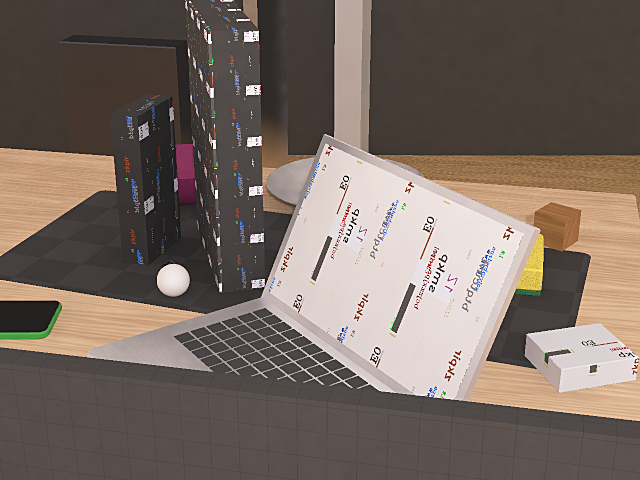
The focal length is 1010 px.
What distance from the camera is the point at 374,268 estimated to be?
1.008m

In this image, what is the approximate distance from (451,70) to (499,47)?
0.645 ft

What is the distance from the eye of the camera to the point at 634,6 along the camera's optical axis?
374.2cm

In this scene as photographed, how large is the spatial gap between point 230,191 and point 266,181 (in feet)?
1.071

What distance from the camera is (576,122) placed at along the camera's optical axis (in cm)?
392.3

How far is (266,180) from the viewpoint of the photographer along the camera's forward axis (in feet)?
4.757

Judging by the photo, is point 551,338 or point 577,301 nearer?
point 551,338

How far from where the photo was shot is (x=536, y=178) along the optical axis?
12.271 feet

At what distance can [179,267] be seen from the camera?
1.151 m

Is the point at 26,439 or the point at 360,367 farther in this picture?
the point at 360,367

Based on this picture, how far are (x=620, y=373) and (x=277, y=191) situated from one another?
59.3 centimetres

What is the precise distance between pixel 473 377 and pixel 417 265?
12.9 cm

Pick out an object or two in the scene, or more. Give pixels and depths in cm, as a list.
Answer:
- bulb (173, 279): 114.0 cm

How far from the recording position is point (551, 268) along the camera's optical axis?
1231mm

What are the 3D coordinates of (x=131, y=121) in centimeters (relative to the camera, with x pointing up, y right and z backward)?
(13.7, -21.7, -116.7)

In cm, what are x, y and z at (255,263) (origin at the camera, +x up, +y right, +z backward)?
(-2.7, -7.4, -116.4)

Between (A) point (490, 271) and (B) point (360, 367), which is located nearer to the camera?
(A) point (490, 271)

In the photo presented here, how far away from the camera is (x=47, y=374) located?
0.696 meters
